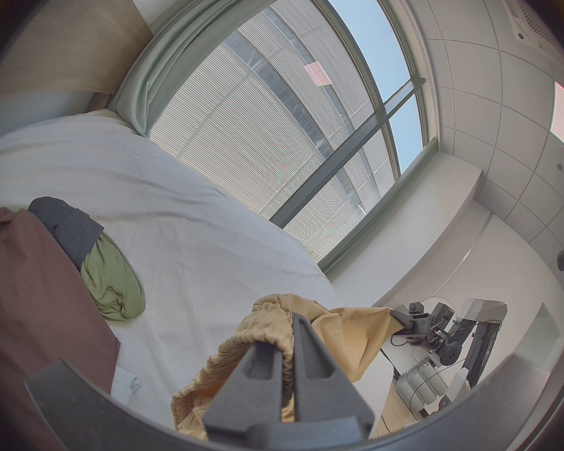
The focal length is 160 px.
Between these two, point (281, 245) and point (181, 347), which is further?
point (281, 245)

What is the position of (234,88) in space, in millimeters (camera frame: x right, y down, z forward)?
(-310, -893, 860)

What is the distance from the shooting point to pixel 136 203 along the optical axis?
0.360 m

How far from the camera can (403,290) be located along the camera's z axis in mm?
1973

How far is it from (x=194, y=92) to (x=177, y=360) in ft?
4.051

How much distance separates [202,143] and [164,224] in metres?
0.827

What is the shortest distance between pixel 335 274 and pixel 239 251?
5.923ft

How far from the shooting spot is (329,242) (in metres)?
2.108

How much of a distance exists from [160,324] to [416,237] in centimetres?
235.5

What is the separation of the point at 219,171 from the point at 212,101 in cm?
49.3

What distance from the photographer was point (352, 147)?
4.623 feet

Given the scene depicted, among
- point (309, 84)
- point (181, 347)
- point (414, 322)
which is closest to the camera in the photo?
point (181, 347)

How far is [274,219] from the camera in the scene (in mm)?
1625

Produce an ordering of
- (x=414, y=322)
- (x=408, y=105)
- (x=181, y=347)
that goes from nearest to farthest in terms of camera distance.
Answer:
(x=181, y=347)
(x=414, y=322)
(x=408, y=105)

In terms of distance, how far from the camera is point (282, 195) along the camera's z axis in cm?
153.8

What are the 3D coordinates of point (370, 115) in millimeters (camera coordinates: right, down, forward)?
(934, -1185, 1424)

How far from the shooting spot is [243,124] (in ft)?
3.388

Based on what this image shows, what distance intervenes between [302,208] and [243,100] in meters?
1.046

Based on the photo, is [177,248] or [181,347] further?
[177,248]

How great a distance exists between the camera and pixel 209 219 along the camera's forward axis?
2.102 feet

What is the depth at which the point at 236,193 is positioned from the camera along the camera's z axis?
1.323 meters

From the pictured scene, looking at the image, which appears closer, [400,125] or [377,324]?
[377,324]

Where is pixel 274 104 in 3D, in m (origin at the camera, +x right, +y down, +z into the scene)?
(-0.055, -0.886, 1.034)
